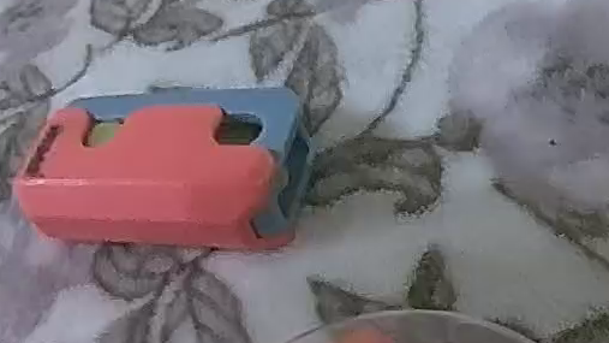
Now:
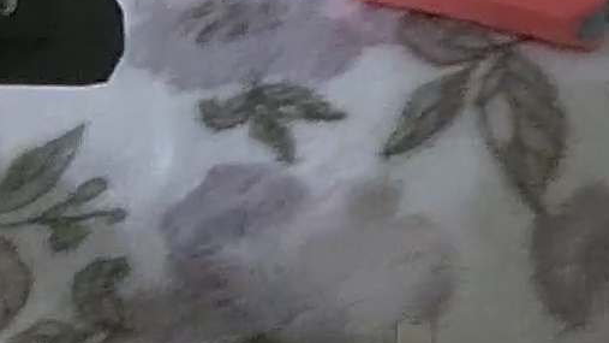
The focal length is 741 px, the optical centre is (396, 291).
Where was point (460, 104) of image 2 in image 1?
[146, 341]
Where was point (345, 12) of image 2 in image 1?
[46, 255]
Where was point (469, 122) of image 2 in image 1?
out of view
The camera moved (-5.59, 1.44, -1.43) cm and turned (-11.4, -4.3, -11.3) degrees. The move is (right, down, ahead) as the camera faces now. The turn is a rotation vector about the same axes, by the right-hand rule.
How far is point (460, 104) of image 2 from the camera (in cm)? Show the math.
Same point in image 1: (146, 341)
Lens distortion: too large to triangulate
Depth ≈ 17.0 cm
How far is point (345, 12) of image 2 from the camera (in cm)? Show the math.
Same point in image 1: (46, 255)
Lens distortion: too large to triangulate
Depth ≈ 18.7 cm
